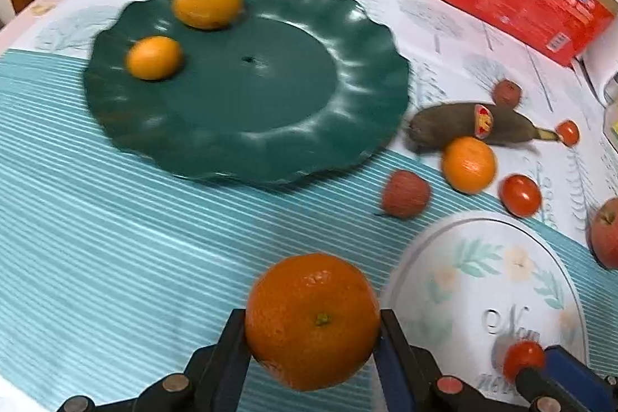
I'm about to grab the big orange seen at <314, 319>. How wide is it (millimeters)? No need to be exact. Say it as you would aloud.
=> forty-two millimetres
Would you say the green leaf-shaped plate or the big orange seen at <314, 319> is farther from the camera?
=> the green leaf-shaped plate
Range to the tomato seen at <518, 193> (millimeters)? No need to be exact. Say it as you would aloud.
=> two hundred seventeen millimetres
